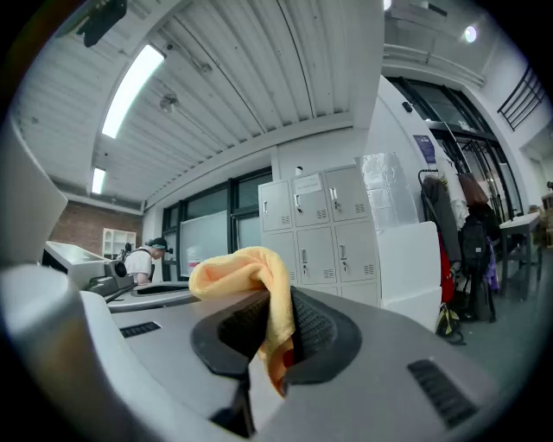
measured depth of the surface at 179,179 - 255.6 cm.
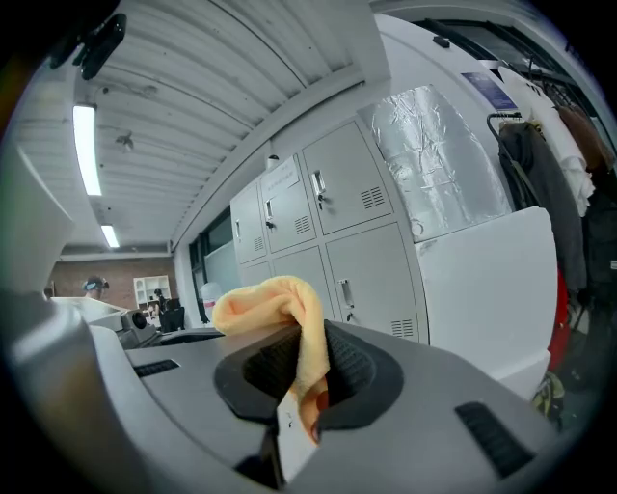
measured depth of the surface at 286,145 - 126.4 cm.
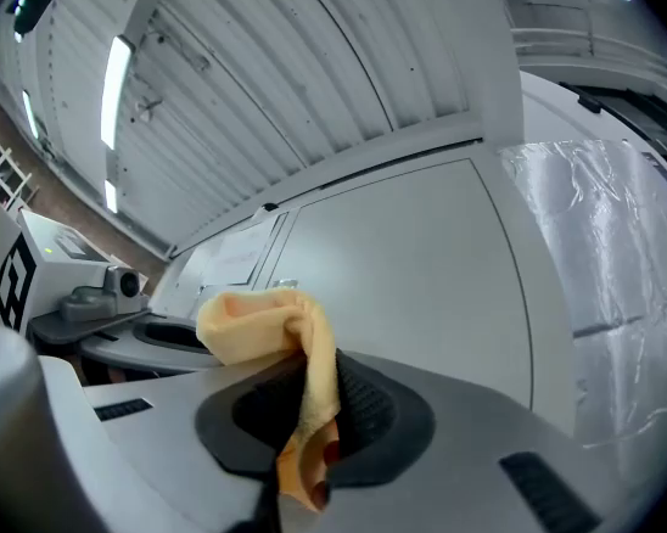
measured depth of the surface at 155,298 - 316.8 cm.
